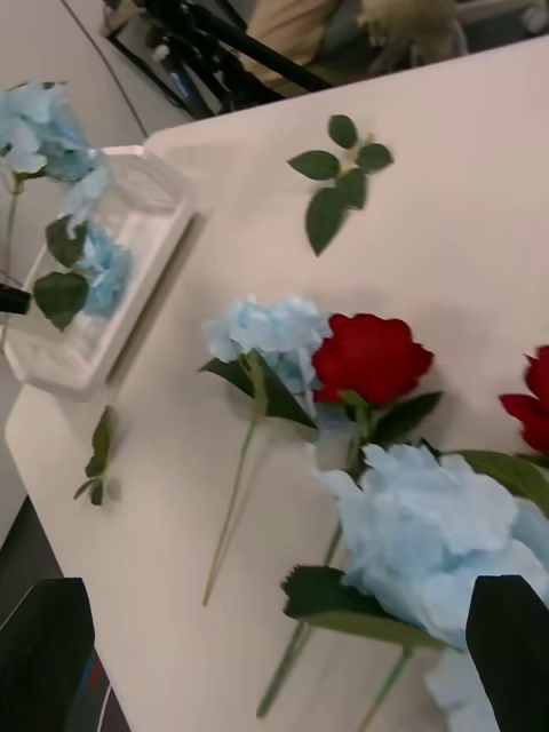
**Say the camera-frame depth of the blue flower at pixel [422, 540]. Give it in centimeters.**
Maybe 20 cm.

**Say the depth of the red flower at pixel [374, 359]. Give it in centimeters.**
Maybe 30 cm.

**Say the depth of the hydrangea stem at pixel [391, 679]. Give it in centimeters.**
Maybe 28 cm.

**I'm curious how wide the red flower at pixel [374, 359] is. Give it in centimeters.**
Approximately 8 cm.

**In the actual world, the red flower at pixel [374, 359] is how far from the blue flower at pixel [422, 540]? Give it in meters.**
The distance is about 0.13 m.

